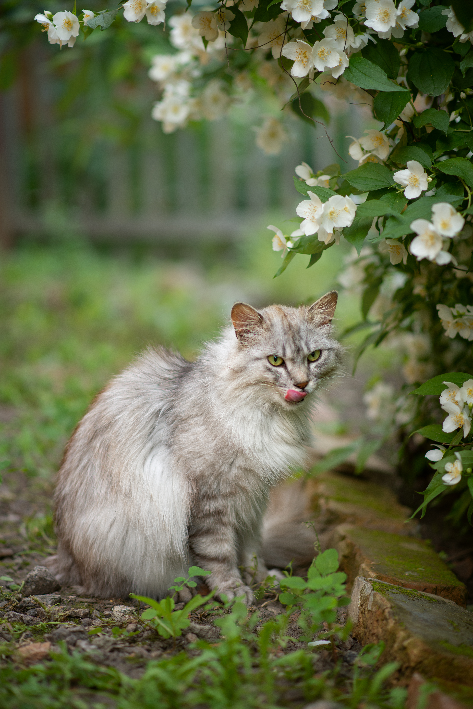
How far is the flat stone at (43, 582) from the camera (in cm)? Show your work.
Endpoints: (21, 588), (60, 588)
Physical size: about 16.6 cm
Size in pixels = 60 - 21 = 39 px
Focal length: about 570 px
Distance from the camera = focal length * physical size / size in pixels = 570 * 16.6 / 39 = 242.6 cm
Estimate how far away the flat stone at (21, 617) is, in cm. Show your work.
Endpoints: (5, 614), (41, 622)
Physical size: about 14.0 cm
Size in pixels = sqrt((41 - 5)^2 + (622 - 614)^2) = 37 px
Distance from the camera = focal length * physical size / size in pixels = 570 * 14.0 / 37 = 215.7 cm
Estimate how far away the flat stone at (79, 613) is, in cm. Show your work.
Endpoints: (65, 613), (90, 613)
Physical size: about 9.8 cm
Size in pixels = 90 - 65 = 25 px
Distance from the camera = focal length * physical size / size in pixels = 570 * 9.8 / 25 = 223.4 cm
